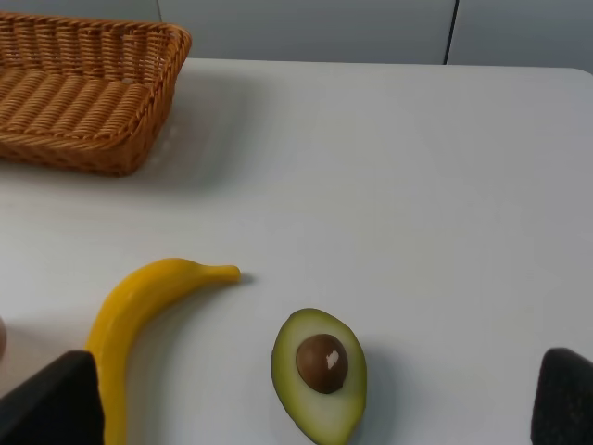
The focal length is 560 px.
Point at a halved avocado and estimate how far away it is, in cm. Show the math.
Location: (320, 375)
Edges: (271, 376), (366, 376)
Size in the image = 366 − 271 = 95 px
Physical size ≈ 6.2 cm
Depth = focal length × physical size ÷ size in the image = 560 × 6.2 ÷ 95 = 36.5 cm
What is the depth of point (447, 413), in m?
0.379
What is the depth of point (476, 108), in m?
0.598
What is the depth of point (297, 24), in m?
0.706
